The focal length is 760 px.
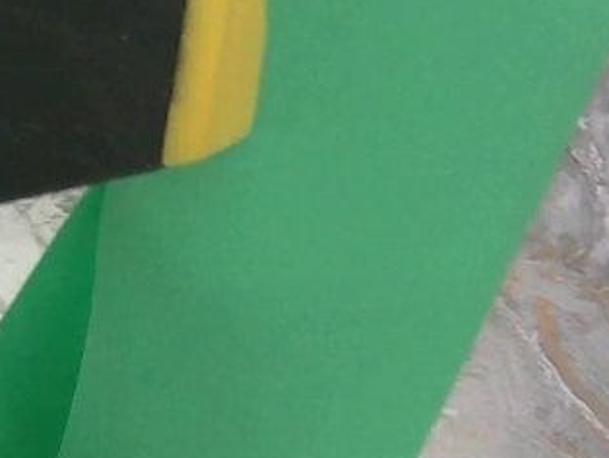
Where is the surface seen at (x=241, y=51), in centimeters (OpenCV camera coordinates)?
(-0.7, -1.8, 8.0)

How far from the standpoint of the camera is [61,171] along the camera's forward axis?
61mm

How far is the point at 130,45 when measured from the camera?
6.5 centimetres

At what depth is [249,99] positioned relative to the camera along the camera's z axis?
8.5 centimetres

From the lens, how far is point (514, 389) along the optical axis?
17.4 cm

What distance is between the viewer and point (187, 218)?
0.094 m

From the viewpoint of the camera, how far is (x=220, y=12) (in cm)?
7.3

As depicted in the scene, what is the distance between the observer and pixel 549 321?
0.178 m

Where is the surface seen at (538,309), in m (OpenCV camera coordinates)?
(0.052, 0.019, 0.178)

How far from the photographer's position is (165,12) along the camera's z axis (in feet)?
0.223

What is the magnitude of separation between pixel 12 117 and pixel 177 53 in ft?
0.059

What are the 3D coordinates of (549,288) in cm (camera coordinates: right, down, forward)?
(5.5, 1.4, 17.9)

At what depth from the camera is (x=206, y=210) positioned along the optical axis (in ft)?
0.311
